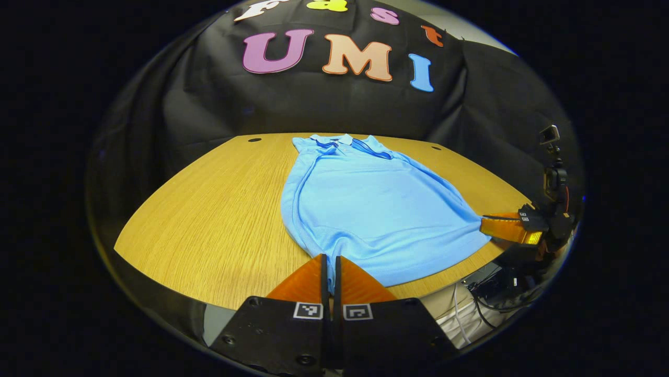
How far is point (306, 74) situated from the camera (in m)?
0.53

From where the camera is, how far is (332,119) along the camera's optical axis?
683mm

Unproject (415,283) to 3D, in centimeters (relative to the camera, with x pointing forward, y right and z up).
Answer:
(13.2, 8.2, -10.4)

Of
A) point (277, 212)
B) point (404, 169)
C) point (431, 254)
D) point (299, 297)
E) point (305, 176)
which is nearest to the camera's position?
point (299, 297)

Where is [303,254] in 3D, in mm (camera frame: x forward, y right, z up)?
(164, -33, -74)

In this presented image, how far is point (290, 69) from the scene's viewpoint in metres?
0.51

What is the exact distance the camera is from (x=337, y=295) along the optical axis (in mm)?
85

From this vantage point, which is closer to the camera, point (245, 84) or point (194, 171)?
point (194, 171)

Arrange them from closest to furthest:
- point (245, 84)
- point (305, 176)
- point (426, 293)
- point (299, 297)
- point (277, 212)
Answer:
1. point (299, 297)
2. point (426, 293)
3. point (277, 212)
4. point (305, 176)
5. point (245, 84)

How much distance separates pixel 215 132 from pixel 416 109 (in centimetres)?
99.2

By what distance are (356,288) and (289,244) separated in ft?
0.34

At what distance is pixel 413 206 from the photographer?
0.819ft

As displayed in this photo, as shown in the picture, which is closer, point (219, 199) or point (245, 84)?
point (219, 199)

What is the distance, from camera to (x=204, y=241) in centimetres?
15.1

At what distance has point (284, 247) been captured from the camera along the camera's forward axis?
0.17m

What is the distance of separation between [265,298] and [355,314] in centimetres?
5.0

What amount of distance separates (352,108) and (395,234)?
0.68m

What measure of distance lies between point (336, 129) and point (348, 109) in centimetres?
11.9

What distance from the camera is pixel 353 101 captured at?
0.64 m

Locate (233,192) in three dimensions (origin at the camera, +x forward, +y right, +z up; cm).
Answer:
(25.2, -17.5, -0.1)

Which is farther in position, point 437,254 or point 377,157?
point 377,157

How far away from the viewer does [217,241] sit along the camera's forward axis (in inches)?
6.14

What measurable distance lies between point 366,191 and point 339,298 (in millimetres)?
219
